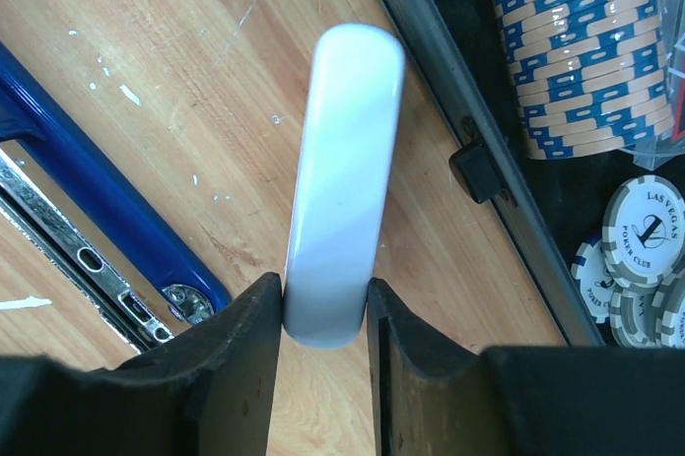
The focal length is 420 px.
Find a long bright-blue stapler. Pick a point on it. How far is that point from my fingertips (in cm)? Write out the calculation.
Where the fingertips would meet: at (323, 285), depth ≈ 14.9 cm
Long bright-blue stapler: at (4, 135), depth ≈ 13.4 cm
Ahead = object depth − fingertip depth = 13.4 − 14.9 = -1.5 cm
Right of the fingertips ≈ -10.2 cm
Down from the fingertips ≈ -5.0 cm
Total distance = √(ahead² + right² + down²) = √((-1.5)² + (-10.2)² + (-5.0)²) = 11.5 cm
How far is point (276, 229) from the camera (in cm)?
17.8
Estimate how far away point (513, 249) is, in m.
0.190
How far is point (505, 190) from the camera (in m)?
0.132
